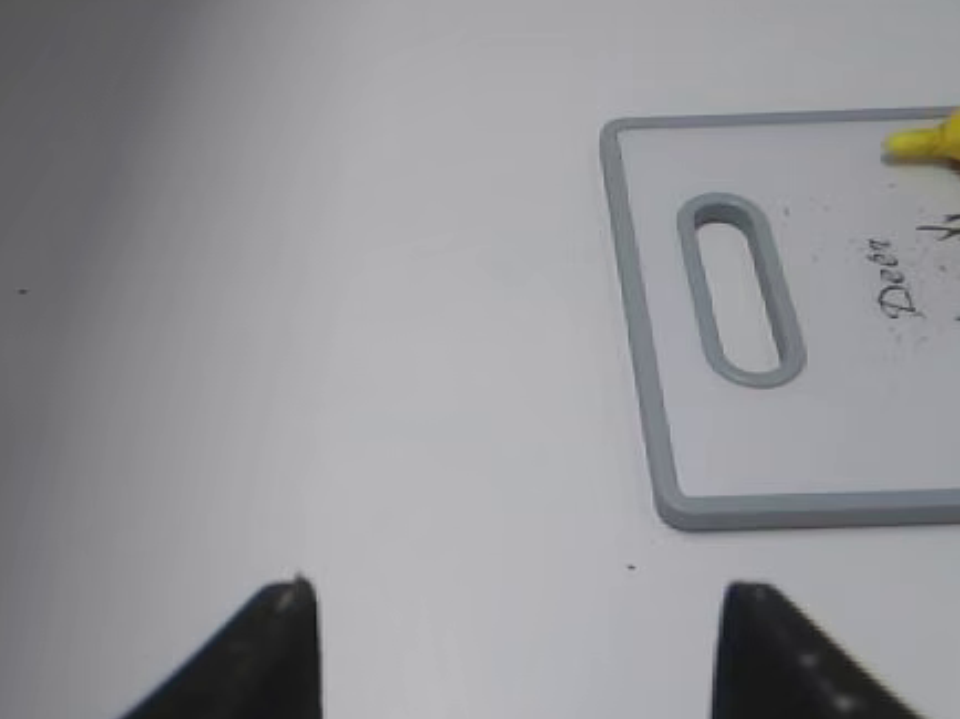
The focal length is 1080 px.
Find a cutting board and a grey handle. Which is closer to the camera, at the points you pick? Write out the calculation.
Cutting board: pixel (872, 341), depth: about 43.9 cm
Grey handle: pixel (704, 209), depth: about 49.2 cm
Depths: 43.9 < 49.2
Closer: cutting board
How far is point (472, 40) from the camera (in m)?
0.587
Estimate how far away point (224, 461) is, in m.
0.413
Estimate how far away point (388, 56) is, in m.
0.578
